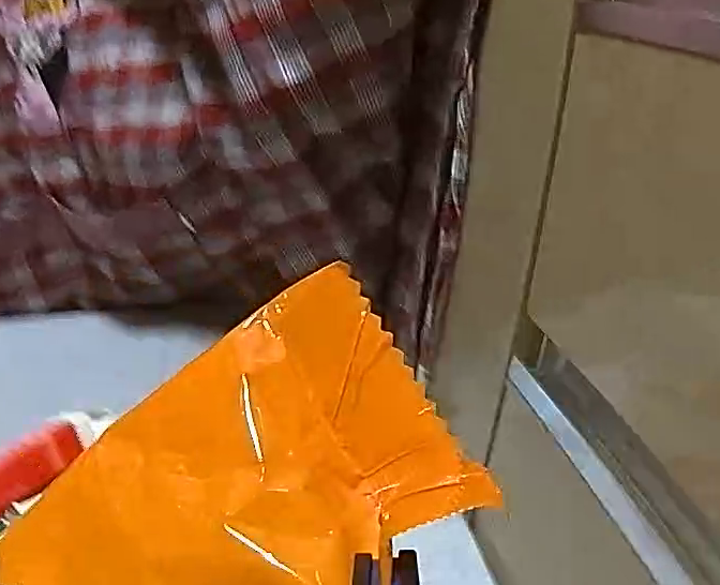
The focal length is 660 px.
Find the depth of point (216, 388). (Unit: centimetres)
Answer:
about 15.6 centimetres
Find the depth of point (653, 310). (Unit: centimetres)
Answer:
about 22.1 centimetres
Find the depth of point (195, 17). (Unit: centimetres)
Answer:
about 38.5 centimetres
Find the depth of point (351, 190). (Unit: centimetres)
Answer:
about 43.9 centimetres
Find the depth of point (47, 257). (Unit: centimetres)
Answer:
about 55.9 centimetres
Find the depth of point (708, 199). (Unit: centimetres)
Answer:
about 19.2 centimetres
